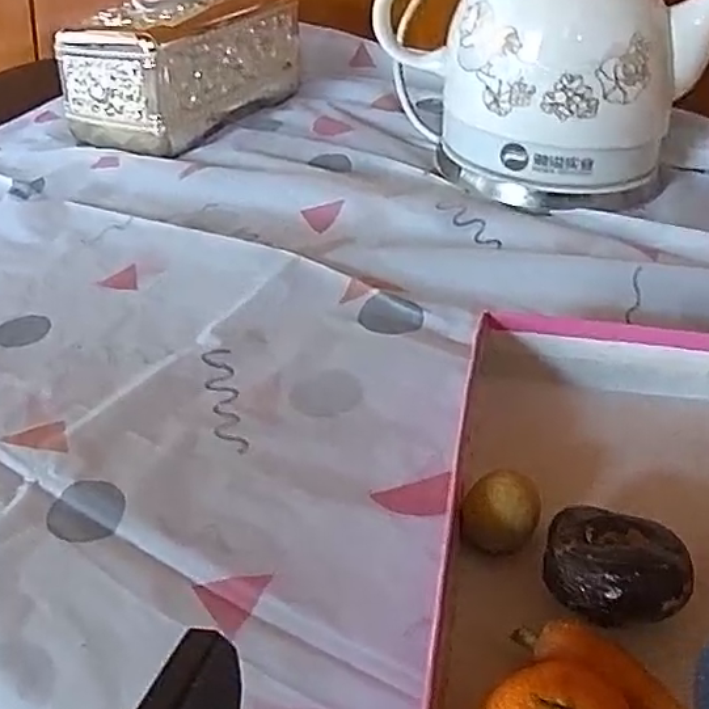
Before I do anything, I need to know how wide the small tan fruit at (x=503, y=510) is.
Something like 2.5 centimeters.
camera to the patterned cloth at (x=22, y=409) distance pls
It's 30.4 centimeters away.
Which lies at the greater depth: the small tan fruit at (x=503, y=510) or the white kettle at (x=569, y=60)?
That's the white kettle.
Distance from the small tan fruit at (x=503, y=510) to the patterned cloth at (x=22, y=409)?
About 20.8 centimeters, straight-line.
